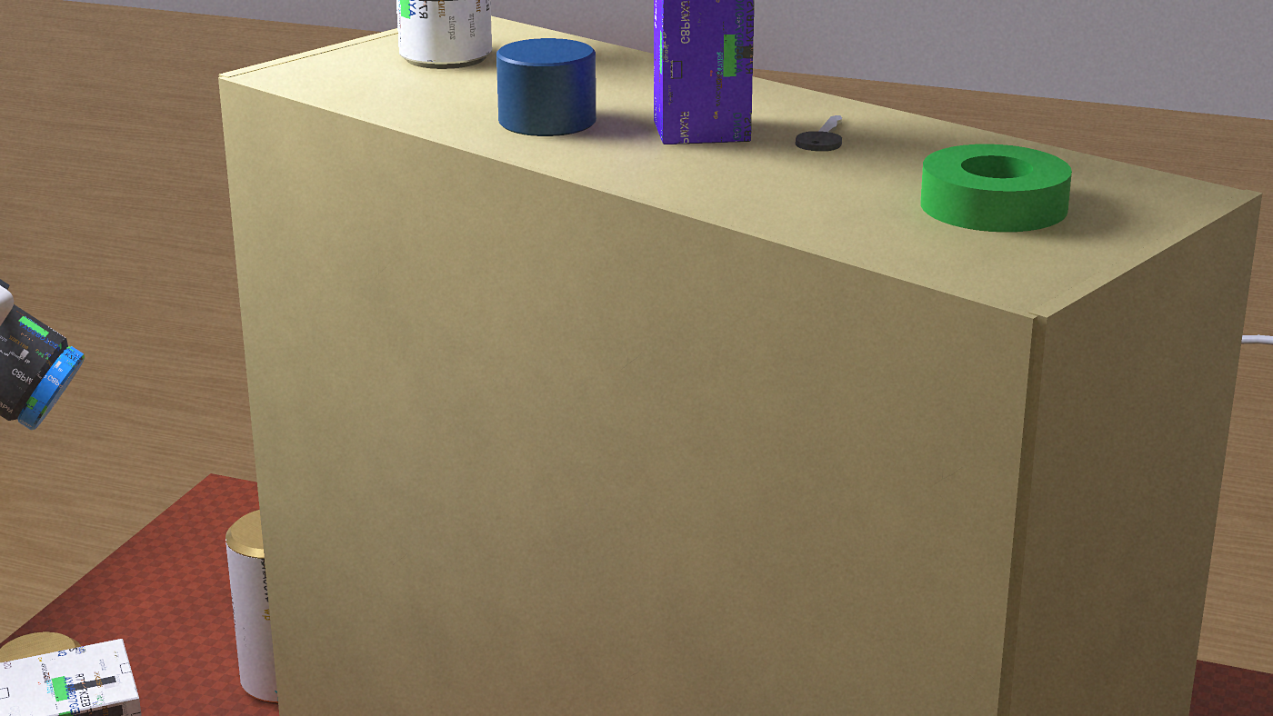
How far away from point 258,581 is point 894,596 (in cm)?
55.4

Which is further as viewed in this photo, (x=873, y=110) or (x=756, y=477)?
(x=873, y=110)

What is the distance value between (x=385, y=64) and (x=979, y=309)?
44.9cm

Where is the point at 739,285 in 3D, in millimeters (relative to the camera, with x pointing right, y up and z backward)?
(46, 32, -845)

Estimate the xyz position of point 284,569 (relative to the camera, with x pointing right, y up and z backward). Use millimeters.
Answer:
(-217, -130, -1174)

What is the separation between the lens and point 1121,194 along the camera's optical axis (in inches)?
34.58

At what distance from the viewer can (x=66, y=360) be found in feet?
4.809

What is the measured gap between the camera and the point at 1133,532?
34.36 inches

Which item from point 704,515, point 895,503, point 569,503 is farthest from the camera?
point 569,503

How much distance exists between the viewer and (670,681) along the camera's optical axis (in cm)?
96.2

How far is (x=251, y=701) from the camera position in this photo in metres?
1.305

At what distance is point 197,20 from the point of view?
20.988 feet

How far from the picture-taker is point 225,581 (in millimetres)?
1450

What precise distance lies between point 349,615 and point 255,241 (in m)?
0.233

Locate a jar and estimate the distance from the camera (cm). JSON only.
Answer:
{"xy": [33, 368], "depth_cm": 144.8}

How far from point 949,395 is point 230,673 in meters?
0.718

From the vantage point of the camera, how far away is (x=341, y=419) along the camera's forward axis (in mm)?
1083

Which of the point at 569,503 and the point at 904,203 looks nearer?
the point at 904,203
